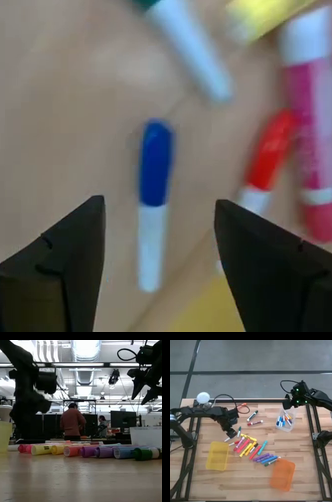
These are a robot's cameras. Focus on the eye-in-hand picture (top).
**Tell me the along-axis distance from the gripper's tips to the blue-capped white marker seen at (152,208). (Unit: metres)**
around 0.031 metres

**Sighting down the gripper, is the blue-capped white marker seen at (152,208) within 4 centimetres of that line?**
yep

